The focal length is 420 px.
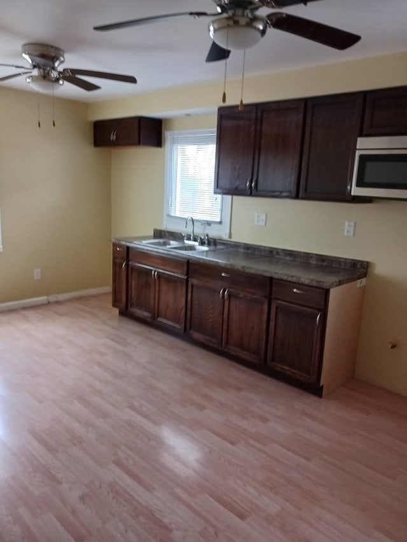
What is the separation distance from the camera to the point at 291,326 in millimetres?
3184

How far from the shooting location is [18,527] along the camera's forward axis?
1.85m

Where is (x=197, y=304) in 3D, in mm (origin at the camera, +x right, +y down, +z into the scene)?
(-55, 302, 3859)

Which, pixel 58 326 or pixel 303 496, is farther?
pixel 58 326

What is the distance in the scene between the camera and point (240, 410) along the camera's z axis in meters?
2.92

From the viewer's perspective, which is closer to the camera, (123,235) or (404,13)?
(404,13)

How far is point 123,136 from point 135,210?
3.04 ft

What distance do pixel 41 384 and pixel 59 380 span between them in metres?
0.13

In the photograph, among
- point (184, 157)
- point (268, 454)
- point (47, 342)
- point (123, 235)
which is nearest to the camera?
point (268, 454)

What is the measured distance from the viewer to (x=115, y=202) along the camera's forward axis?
5.65 m

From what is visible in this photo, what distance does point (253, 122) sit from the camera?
3580 mm

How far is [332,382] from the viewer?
3244mm

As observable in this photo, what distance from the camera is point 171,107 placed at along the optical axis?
13.8 ft

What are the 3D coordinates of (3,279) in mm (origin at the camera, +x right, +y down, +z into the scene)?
(-2274, 94, 4812)

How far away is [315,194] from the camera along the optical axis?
3246 mm

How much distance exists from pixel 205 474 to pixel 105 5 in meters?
2.56

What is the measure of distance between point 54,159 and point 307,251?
321 cm

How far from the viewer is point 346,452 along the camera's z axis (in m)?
2.51

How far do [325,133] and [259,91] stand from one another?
0.75 metres

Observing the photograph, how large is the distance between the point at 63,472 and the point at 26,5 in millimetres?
2492

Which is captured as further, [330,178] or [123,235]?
[123,235]

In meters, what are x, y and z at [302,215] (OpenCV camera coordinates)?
(0.86, -0.49, 3.68)

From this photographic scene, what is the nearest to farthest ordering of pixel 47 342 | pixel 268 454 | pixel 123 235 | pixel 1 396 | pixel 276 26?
pixel 276 26, pixel 268 454, pixel 1 396, pixel 47 342, pixel 123 235
